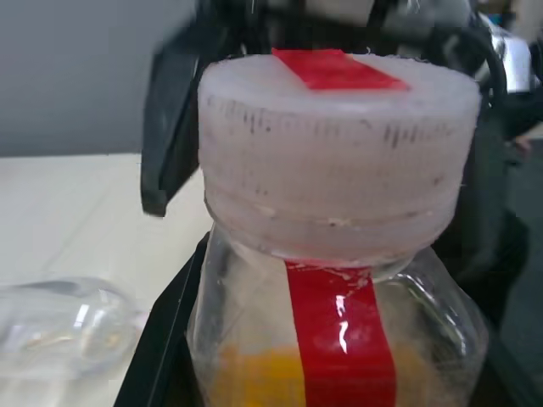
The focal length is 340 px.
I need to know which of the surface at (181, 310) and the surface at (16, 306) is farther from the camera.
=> surface at (16, 306)
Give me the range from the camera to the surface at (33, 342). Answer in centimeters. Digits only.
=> 25.4
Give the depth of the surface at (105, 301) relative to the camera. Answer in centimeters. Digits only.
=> 27.6
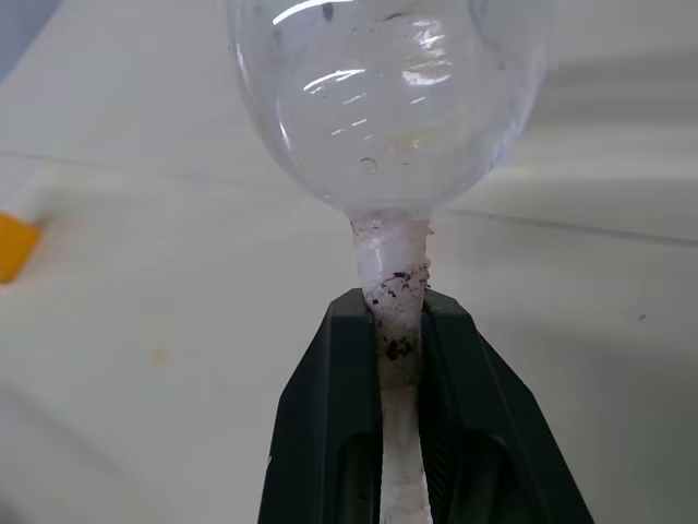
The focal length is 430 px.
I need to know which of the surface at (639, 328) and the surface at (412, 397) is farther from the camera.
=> surface at (639, 328)
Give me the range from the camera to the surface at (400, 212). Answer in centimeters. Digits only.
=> 8.3
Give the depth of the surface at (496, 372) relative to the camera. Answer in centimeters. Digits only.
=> 6.6
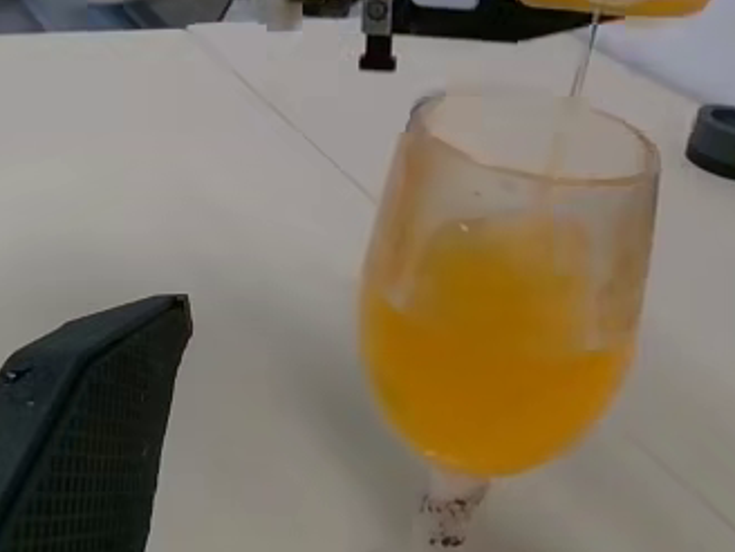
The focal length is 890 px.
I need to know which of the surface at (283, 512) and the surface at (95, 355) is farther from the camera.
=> surface at (283, 512)
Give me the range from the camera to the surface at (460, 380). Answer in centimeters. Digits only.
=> 20.1
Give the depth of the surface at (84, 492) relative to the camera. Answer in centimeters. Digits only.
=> 7.3
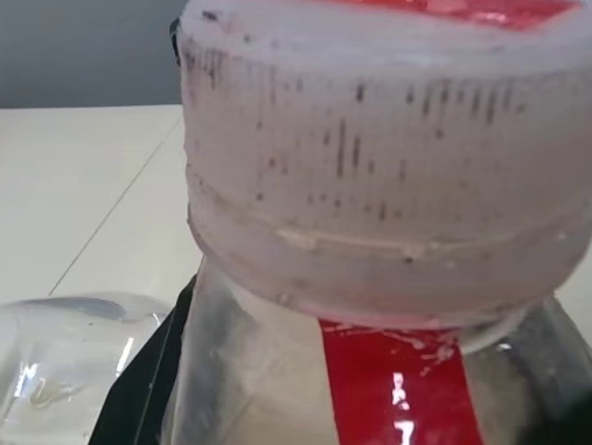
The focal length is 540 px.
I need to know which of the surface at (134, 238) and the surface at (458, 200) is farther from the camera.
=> surface at (134, 238)
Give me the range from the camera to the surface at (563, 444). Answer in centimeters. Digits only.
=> 6.2
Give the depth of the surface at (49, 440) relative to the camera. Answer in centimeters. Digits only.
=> 23.8
